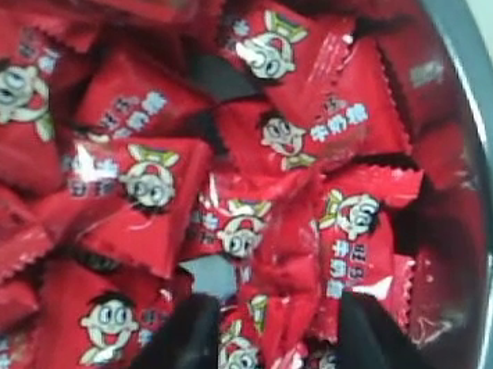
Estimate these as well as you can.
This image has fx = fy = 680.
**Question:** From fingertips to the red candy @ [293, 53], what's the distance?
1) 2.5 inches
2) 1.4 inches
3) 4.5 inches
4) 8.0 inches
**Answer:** 1)

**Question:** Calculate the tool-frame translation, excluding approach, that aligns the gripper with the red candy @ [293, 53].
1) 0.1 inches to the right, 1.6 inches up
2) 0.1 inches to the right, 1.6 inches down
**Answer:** 1)

